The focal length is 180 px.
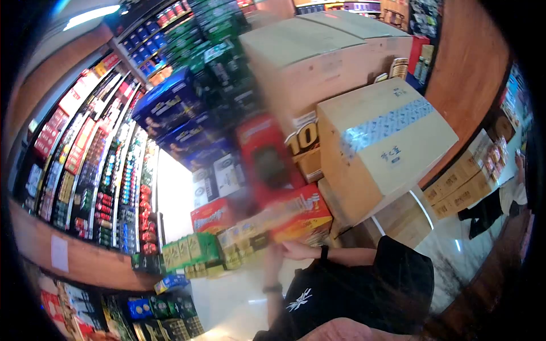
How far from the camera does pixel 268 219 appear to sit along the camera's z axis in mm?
739

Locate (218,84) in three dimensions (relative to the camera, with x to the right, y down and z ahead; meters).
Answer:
(-0.316, -0.505, 0.892)

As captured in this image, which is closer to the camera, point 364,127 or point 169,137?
point 364,127

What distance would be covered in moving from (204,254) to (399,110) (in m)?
0.864

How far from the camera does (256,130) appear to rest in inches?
46.63

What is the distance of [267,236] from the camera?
74.2 cm

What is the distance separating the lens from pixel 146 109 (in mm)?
625

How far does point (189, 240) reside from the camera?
657 millimetres

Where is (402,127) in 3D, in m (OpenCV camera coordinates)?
(0.316, -0.106, 0.329)

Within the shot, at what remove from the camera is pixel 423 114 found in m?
0.325

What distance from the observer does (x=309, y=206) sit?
78.4 centimetres

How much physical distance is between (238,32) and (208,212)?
3.662 ft

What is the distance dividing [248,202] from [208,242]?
330mm

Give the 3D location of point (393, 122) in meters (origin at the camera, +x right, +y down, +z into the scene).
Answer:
(0.293, -0.116, 0.339)

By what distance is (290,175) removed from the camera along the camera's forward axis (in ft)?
3.005

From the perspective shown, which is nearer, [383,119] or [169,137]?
[383,119]

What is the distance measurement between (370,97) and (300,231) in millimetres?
625

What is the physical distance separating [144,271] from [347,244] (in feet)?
6.406

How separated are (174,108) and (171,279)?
1.646m

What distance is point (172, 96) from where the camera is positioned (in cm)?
64.6
